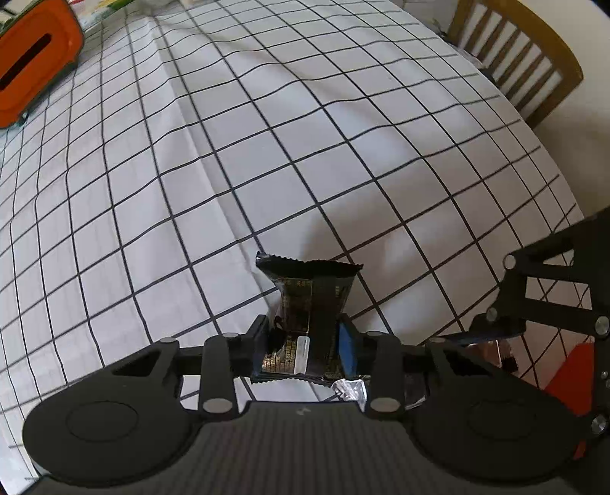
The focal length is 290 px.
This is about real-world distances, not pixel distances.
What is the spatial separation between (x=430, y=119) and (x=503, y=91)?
79.9 cm

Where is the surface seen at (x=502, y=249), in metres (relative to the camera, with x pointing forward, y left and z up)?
(0.188, -0.162, 0.004)

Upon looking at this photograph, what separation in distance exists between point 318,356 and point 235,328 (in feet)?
0.20

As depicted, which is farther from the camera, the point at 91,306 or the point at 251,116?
the point at 251,116

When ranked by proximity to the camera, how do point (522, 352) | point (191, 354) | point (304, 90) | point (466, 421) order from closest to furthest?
point (466, 421), point (191, 354), point (522, 352), point (304, 90)

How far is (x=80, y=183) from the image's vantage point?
0.20m

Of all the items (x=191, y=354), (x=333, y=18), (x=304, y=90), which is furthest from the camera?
(x=333, y=18)

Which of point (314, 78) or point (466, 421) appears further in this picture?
point (314, 78)

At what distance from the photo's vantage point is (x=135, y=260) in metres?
0.18

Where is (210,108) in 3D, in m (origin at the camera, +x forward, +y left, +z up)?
(0.217, 0.079, 0.127)

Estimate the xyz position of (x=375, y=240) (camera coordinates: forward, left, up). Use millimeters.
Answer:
(188, -50, 9)

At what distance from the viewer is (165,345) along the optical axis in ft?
0.30

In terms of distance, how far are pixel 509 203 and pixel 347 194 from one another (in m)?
0.15

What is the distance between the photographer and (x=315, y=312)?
0.14 metres

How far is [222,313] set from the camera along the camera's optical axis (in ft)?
0.56

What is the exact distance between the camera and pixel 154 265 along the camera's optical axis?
0.587 ft

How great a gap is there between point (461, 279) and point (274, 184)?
150 mm

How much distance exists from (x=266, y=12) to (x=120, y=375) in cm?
40.6

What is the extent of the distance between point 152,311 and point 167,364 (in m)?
0.11

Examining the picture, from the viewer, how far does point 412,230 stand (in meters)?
0.19

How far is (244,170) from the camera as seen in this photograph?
0.656 feet

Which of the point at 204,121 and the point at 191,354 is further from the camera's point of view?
the point at 204,121

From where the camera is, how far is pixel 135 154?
0.670 feet
